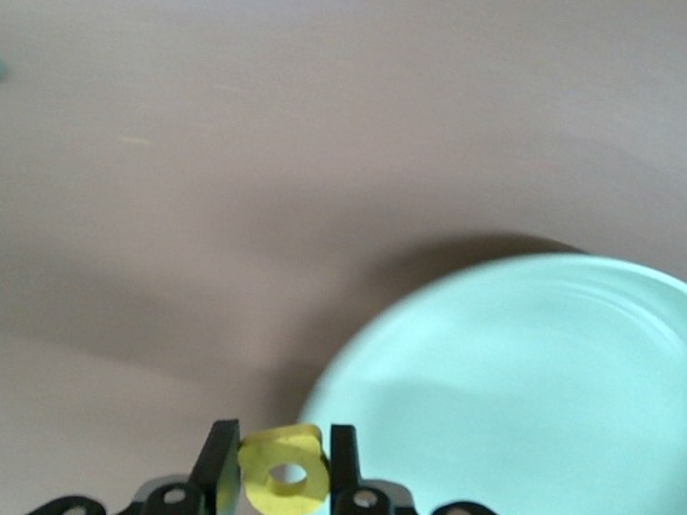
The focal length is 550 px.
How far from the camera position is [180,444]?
0.798 ft

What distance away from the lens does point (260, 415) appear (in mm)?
241

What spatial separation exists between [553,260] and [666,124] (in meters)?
0.07

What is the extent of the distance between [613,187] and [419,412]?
121 millimetres

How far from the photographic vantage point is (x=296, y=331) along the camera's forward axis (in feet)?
0.75

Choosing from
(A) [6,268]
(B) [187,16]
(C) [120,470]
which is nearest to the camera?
(B) [187,16]

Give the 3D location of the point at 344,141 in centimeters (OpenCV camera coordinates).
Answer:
(0.0, -4.4, 20.9)

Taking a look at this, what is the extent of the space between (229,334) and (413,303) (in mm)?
80

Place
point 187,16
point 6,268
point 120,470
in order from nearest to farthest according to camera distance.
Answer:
1. point 187,16
2. point 6,268
3. point 120,470

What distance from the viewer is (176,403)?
0.24 m

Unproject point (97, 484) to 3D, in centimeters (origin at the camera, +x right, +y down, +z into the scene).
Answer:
(-11.2, 10.4, 24.7)

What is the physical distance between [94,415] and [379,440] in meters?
0.12

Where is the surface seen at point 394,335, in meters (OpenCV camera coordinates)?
(0.020, 0.030, 0.214)

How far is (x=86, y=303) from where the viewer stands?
0.22 metres

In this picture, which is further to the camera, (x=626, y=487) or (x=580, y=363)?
(x=626, y=487)

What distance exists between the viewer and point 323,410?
0.708 ft

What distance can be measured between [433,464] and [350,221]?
11.6cm

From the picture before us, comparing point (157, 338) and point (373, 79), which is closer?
point (373, 79)

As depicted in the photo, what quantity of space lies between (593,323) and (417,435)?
0.285ft

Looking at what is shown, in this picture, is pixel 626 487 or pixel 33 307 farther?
pixel 626 487

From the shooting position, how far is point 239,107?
20.3 cm

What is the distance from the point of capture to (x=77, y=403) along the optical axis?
234 millimetres

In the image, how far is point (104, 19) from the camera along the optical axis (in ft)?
0.63
